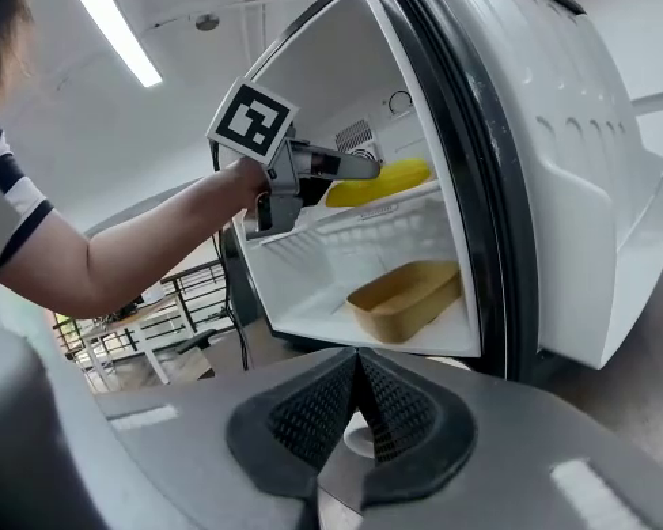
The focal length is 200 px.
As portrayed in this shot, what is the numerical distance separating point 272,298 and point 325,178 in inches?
11.88

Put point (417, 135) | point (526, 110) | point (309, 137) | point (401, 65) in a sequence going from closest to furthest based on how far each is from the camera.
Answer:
1. point (526, 110)
2. point (401, 65)
3. point (417, 135)
4. point (309, 137)

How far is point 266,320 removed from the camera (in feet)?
1.454

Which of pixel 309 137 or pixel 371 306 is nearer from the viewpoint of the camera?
pixel 371 306

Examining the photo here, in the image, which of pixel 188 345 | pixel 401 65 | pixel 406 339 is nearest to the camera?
pixel 401 65

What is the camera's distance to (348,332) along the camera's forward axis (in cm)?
31.8

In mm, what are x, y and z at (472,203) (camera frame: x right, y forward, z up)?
(91, 110, 39)

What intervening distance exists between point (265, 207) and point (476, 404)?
9.09 inches

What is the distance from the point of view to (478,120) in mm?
83

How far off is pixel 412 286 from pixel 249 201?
294 millimetres

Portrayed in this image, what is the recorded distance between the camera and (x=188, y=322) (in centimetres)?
266.4

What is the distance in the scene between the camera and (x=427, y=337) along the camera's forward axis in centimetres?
22.7

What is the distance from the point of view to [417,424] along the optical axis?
0.066 m

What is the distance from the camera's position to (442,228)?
34.5 cm

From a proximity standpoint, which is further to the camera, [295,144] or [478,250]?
[295,144]

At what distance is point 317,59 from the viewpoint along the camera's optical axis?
21.5 centimetres

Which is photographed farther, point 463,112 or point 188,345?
point 188,345

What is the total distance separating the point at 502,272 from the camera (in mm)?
108

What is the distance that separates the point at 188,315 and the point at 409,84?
11.240 feet

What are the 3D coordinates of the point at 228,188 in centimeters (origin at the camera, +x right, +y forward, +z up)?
(-12.1, 21.9, 8.6)

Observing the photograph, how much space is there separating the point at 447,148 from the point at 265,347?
1.673ft

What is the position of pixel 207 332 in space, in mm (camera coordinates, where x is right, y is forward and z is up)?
(-723, 1113, -398)

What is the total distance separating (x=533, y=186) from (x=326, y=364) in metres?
0.151
